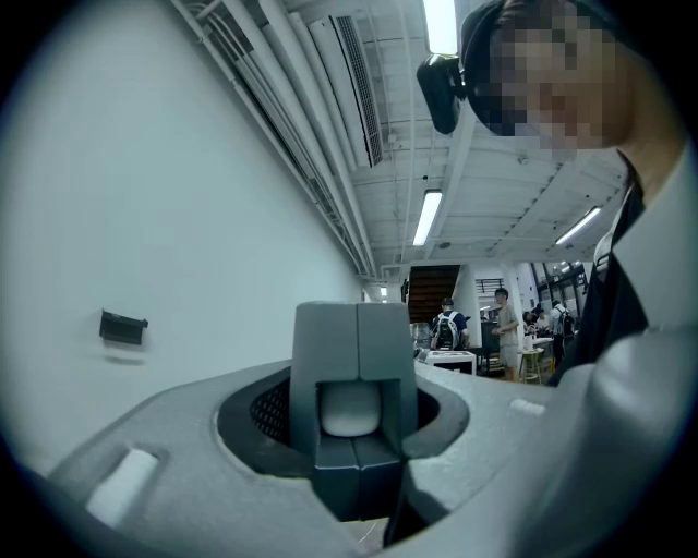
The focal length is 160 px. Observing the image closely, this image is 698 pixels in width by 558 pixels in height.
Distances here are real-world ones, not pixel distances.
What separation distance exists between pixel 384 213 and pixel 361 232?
0.513 meters

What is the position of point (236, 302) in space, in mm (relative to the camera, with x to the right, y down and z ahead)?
(-644, 162, 869)

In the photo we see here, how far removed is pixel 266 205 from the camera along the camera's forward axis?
1.149 m

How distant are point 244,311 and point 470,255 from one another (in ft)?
14.195

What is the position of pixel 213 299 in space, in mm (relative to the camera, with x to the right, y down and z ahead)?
(-687, 126, 724)

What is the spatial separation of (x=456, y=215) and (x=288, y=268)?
8.420 feet

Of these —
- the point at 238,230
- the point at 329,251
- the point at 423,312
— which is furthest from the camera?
the point at 423,312

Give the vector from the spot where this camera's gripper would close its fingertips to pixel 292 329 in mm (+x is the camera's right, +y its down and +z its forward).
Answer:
(-480, 445, 1314)

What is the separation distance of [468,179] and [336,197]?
5.521 ft

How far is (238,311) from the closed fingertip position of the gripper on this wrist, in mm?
1020

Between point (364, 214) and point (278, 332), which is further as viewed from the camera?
point (364, 214)

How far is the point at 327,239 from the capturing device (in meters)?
2.346

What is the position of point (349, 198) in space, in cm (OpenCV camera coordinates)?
(5.6, -85.3, 173.3)

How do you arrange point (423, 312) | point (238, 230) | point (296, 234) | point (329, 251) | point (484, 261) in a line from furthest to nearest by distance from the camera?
point (423, 312)
point (484, 261)
point (329, 251)
point (296, 234)
point (238, 230)

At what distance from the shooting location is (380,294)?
4.426 m

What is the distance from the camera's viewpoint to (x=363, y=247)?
3006 mm

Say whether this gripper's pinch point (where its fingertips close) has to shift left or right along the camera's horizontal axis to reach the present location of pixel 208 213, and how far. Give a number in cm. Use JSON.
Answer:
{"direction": "left", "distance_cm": 72.9}

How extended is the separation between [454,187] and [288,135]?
6.101ft

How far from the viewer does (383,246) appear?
3.360 m

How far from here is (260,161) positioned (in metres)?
1.038

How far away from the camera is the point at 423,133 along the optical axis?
1227 mm

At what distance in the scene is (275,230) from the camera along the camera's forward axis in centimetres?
125.6

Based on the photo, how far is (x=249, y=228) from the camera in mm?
990

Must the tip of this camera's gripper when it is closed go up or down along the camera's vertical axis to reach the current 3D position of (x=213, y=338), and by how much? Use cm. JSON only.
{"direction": "down", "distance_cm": 27.7}

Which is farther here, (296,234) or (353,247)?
(353,247)

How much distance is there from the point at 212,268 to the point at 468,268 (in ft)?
14.608

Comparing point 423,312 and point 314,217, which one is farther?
point 423,312
